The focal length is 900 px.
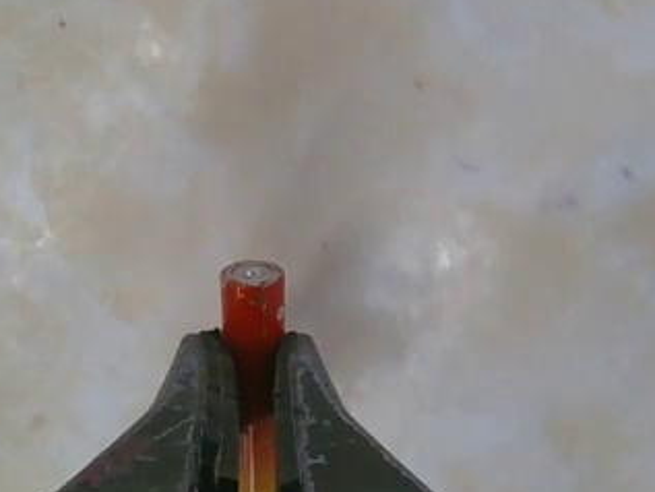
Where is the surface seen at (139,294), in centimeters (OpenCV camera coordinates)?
(-3.7, 0.9, 17.2)

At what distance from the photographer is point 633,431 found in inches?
7.33

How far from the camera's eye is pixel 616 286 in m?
0.178

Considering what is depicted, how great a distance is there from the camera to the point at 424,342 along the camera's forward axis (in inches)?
7.01

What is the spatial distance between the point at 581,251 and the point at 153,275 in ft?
0.271

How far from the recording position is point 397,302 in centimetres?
17.5

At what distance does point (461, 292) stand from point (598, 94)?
4.5cm

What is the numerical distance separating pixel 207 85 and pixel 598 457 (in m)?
0.109

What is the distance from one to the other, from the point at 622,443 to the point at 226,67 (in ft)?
0.362

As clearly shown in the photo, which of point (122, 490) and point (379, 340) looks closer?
point (122, 490)

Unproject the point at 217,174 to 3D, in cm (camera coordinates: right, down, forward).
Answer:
(-2.1, -1.3, 16.6)

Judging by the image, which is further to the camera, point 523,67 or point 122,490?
point 523,67

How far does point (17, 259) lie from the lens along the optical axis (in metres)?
0.168

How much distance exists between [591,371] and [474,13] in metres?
0.075

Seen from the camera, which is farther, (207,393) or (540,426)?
(540,426)

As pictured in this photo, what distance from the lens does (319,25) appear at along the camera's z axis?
161mm

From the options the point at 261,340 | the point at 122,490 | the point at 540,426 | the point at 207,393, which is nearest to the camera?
the point at 122,490

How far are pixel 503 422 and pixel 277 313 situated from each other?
6.8 centimetres

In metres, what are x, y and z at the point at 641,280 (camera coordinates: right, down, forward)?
(0.061, 0.007, 0.178)

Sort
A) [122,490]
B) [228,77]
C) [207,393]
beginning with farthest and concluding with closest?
[228,77]
[207,393]
[122,490]

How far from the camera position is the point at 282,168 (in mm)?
167

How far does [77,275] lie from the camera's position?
0.170 m

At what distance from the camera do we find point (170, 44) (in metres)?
0.160
